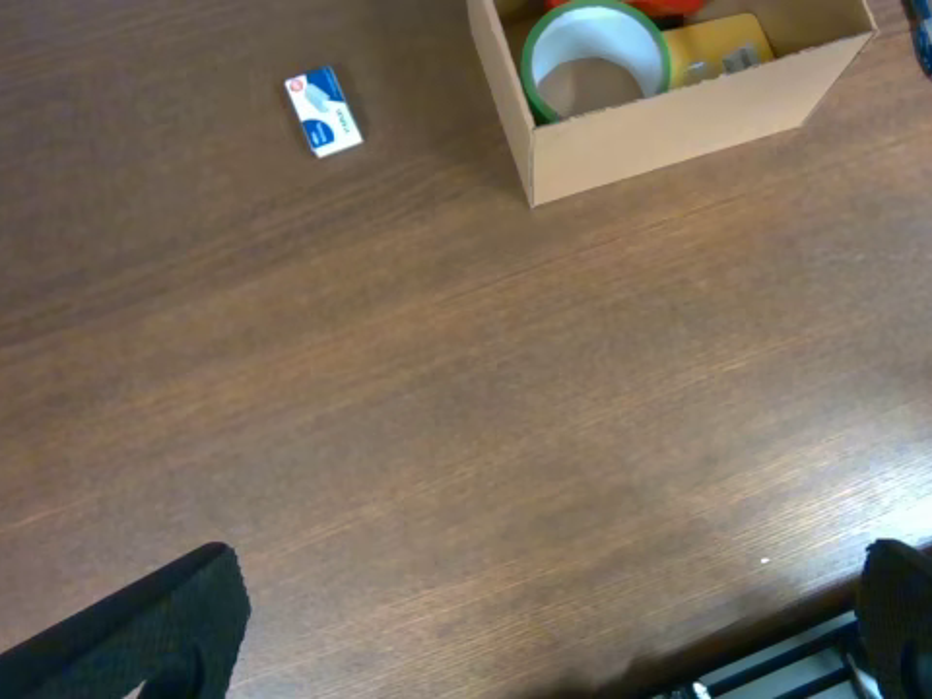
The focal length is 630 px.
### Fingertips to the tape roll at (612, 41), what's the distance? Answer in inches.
15.1 inches.

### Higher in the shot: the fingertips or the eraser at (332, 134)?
The eraser at (332, 134).

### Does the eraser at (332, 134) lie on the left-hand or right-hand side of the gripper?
Left.

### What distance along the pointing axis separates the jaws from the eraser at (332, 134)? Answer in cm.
34.4 centimetres.

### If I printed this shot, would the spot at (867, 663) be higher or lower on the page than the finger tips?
Lower.

